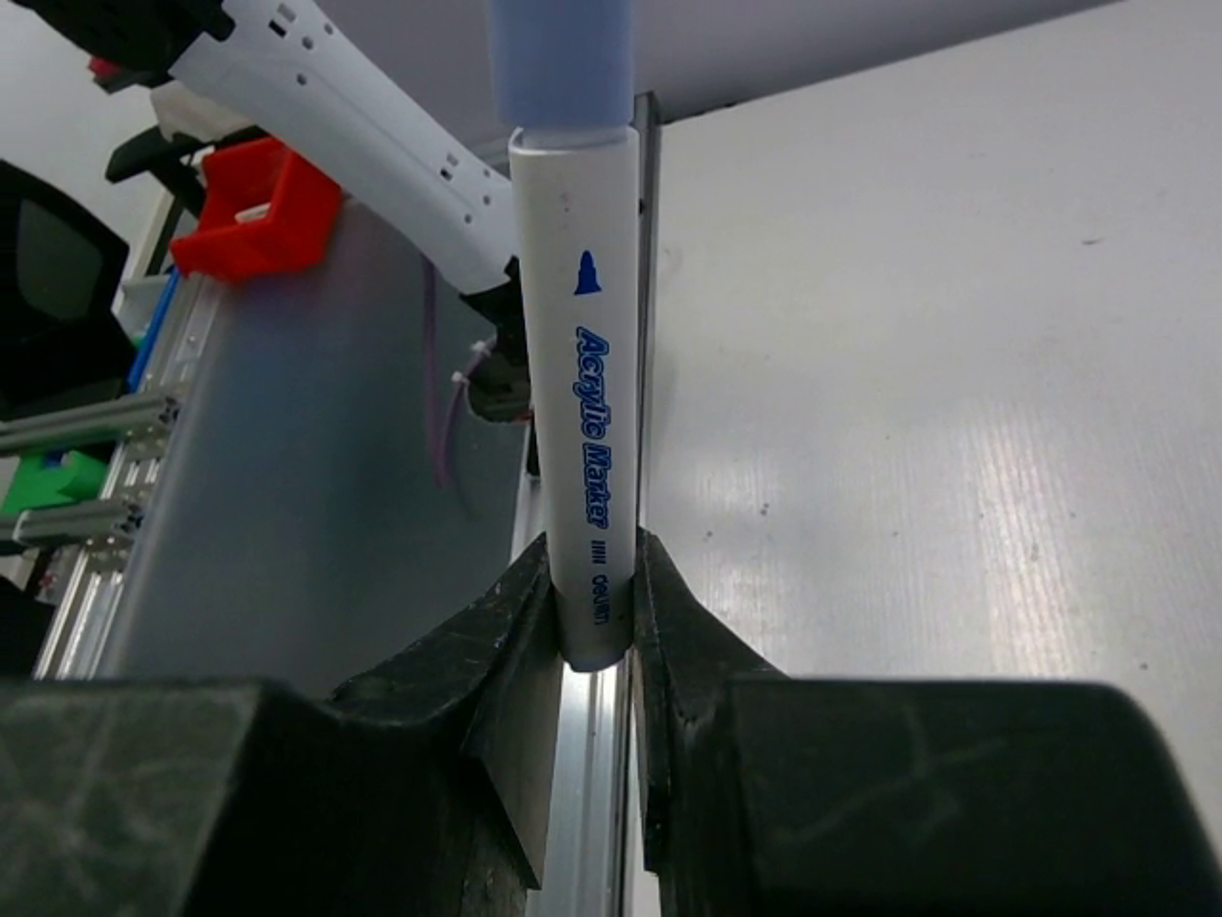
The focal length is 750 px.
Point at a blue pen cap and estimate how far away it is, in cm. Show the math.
Position in the image: (562, 52)
Edge pixels: (493, 63), (632, 63)
Apparent span = 632 - 493 = 139 px
Actual span ≈ 1.3 cm
Depth = focal length * actual span / apparent span = 750 * 1.3 / 139 = 7.0 cm
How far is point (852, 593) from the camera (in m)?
0.460
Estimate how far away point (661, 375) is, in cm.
58.1
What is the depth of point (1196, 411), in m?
0.433
